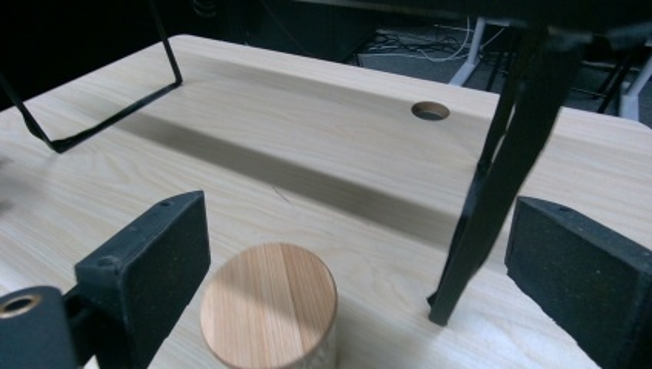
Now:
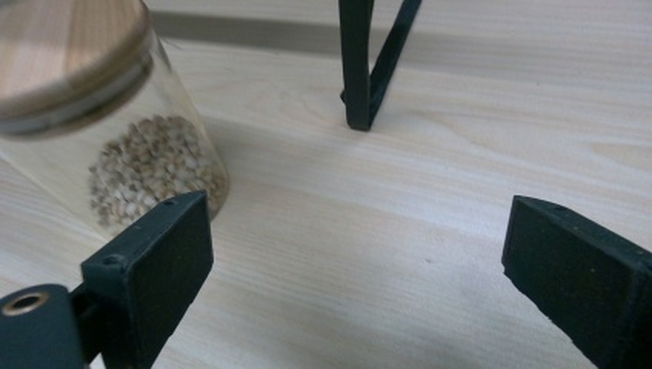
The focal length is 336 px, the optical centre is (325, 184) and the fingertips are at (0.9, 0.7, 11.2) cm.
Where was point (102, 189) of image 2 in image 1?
out of view
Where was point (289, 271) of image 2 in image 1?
out of view
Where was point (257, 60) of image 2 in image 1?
[351, 228]
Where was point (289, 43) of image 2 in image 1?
[376, 215]
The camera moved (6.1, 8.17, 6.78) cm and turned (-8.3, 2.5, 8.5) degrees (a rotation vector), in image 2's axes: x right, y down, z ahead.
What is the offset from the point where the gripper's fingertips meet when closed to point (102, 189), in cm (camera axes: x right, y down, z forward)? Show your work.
Same point in image 1: out of view, so can't triangulate
Estimated depth ≈ 11.8 cm
Right of the camera = (x - centre x) * depth / focal length = (102 - 325) * 11.8 / 336 = -7.8 cm
Down from the camera = (y - centre y) * depth / focal length = (189 - 184) * 11.8 / 336 = 0.2 cm
From the fingertips = (right, down, depth) - fingertips = (-7.8, 0.2, 11.8) - (0.9, 0.7, 11.2) = (-8.7, -0.5, 0.6) cm
If I closed now, would that point be between the fingertips? no
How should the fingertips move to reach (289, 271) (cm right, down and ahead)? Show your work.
Same point in image 1: out of view, so can't triangulate
Estimated depth ≈ 13.9 cm
Right of the camera = (x - centre x) * depth / focal length = (289 - 325) * 13.9 / 336 = -1.5 cm
Down from the camera = (y - centre y) * depth / focal length = (271 - 184) * 13.9 / 336 = 3.6 cm
From the fingertips = (right, down, depth) - fingertips = (-1.5, 3.6, 13.9) - (0.9, 0.7, 11.2) = (-2.4, 2.9, 2.7) cm
If I closed now, would that point be between the fingertips? no
